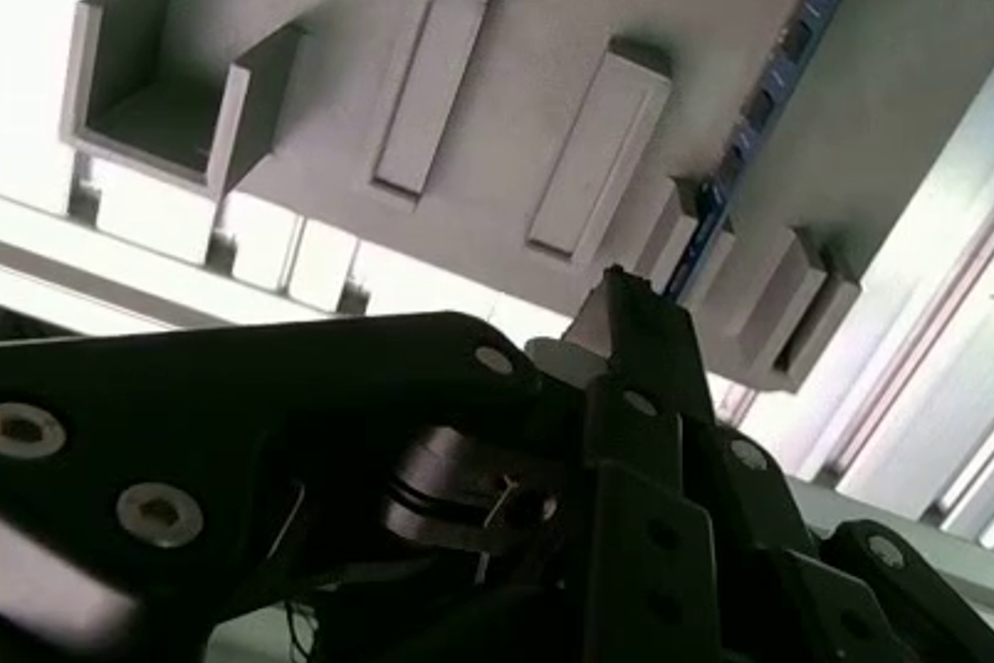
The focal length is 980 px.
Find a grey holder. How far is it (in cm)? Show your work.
Location: (137, 115)
Edges: (72, 44), (277, 116)
Apparent size = √((277 - 72)² + (116 - 44)²) = 217 px
Real size ≈ 4.8 cm
Distance = focal length × real size / apparent size = 980 × 4.8 / 217 = 21.7 cm
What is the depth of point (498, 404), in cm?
10.9
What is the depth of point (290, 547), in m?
0.10
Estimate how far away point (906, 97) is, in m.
0.24
